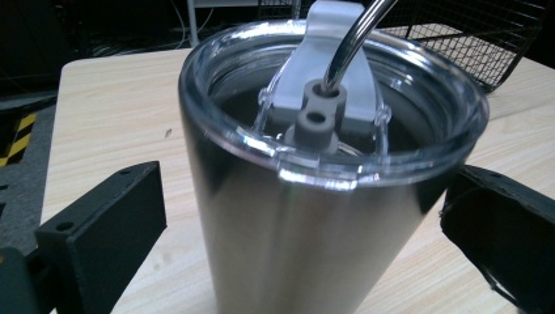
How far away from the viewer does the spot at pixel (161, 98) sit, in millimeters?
Maybe 362 mm.
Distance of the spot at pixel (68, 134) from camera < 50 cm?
Yes.
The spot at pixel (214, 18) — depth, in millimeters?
It's 2167 mm away.
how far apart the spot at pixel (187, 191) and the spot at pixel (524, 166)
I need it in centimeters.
Roughly 36.2 cm.
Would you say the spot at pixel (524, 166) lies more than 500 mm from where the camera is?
No.
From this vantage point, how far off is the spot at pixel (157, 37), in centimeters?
Depth: 168.1 cm.
